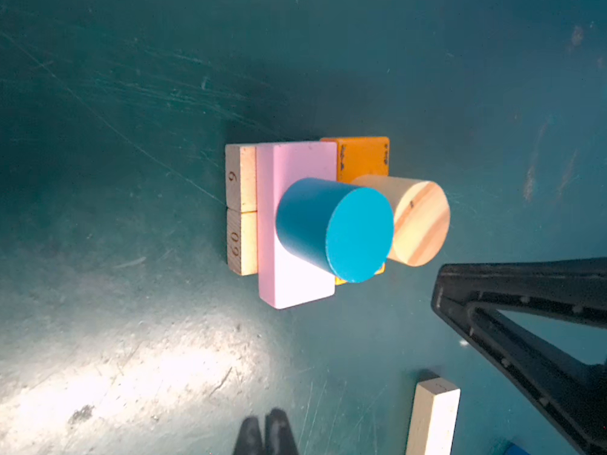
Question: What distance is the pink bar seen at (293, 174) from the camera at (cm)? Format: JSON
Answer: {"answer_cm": 15.6}

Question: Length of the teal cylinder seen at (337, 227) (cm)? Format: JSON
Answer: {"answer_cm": 4.2}

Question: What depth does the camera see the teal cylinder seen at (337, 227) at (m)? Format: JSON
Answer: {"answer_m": 0.133}

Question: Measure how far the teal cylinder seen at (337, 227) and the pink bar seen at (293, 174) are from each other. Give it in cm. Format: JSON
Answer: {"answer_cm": 3.2}

